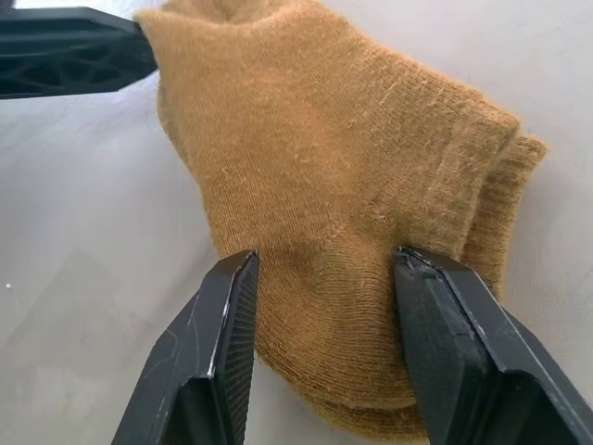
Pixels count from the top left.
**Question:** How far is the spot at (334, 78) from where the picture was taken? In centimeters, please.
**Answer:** 11.2

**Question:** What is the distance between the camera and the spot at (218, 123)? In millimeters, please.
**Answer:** 111

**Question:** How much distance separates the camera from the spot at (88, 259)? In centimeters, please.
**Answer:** 14.4

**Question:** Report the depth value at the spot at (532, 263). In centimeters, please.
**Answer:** 9.4

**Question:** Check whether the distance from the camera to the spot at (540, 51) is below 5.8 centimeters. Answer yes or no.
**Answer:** No.

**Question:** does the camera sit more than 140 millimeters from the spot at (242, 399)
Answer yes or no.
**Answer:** No.

